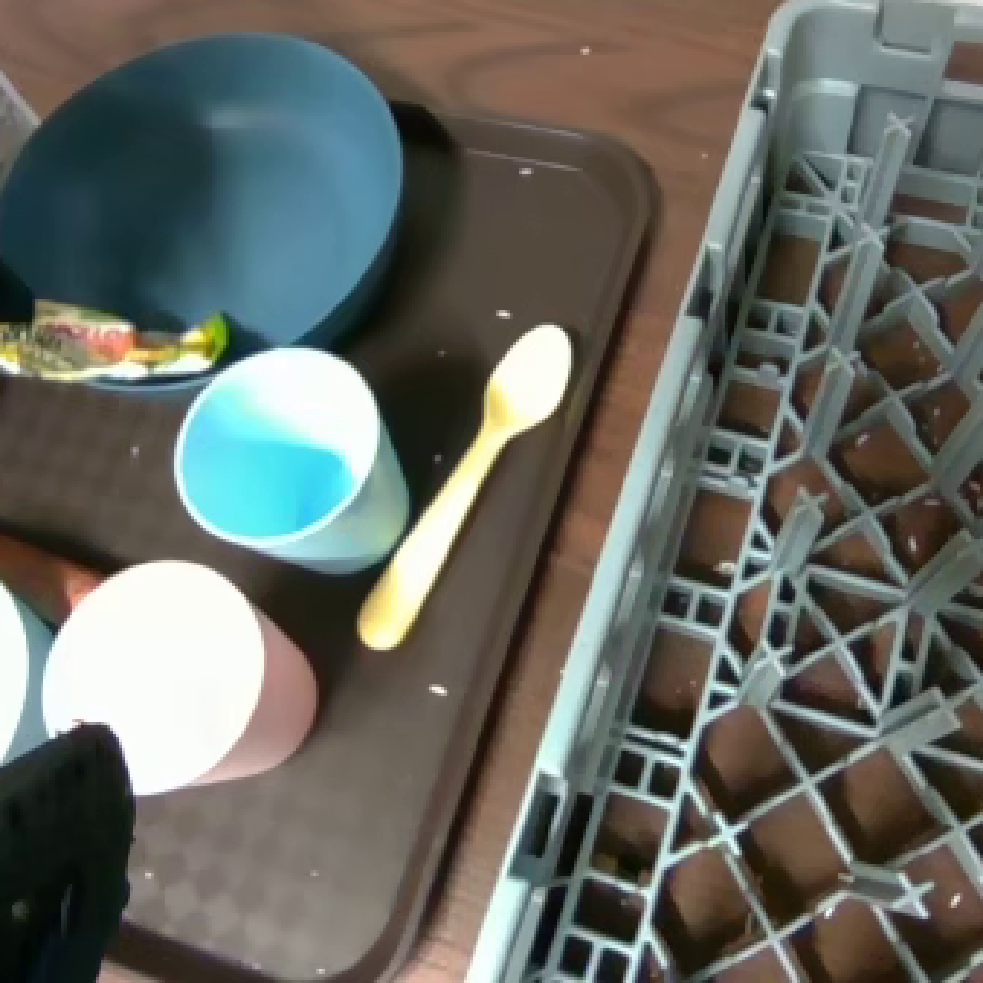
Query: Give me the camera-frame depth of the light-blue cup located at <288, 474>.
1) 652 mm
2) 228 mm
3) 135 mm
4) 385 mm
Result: 4
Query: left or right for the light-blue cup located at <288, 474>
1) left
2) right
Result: 1
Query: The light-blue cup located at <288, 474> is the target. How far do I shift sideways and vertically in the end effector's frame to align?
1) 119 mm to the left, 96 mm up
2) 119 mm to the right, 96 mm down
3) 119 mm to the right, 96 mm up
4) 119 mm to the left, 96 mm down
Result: 4
